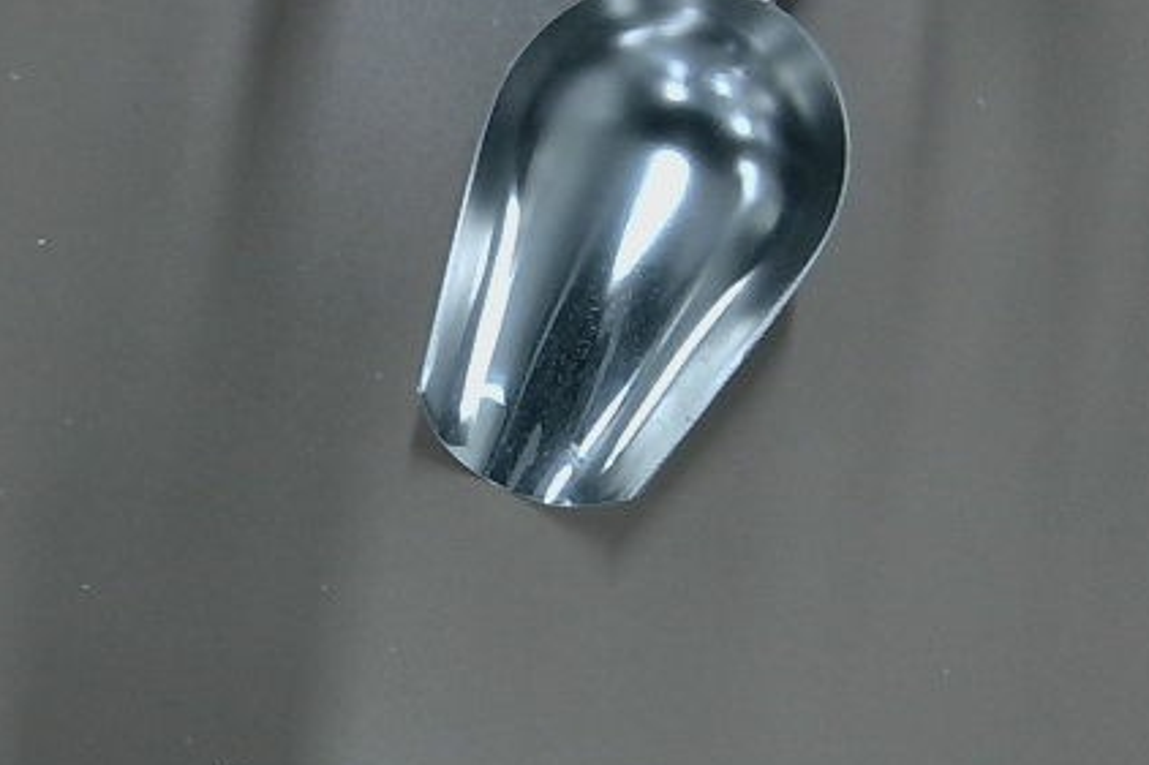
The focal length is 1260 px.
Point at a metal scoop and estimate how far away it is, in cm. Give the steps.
Position in the image: (657, 178)
Edge pixels: (517, 58), (842, 176)
Apparent size = √((842 - 517)² + (176 - 58)²) = 346 px
Real size ≈ 9.3 cm
Depth = focal length · real size / apparent size = 1260 · 9.3 / 346 = 33.9 cm
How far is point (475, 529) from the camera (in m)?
0.37
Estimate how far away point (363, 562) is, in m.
0.37
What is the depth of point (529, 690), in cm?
36.3
